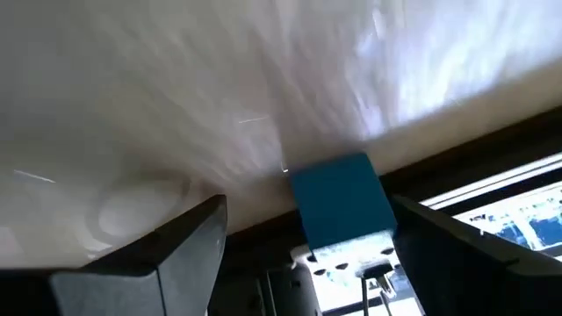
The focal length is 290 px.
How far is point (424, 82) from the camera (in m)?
0.076
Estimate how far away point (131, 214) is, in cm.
10.3
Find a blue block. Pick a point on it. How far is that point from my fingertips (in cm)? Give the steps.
Where the fingertips would meet: pixel (308, 206), depth ≈ 10.9 cm
Blue block: pixel (344, 206), depth ≈ 9.7 cm
Ahead = object depth − fingertip depth = 9.7 − 10.9 = -1.2 cm
Right of the fingertips ≈ 1.1 cm
Down from the fingertips ≈ -0.2 cm
Straight-line distance = √(ahead² + right² + down²) = √((-1.2)² + 1.1² + (-0.2)²) = 1.6 cm
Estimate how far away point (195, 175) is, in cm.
9.0
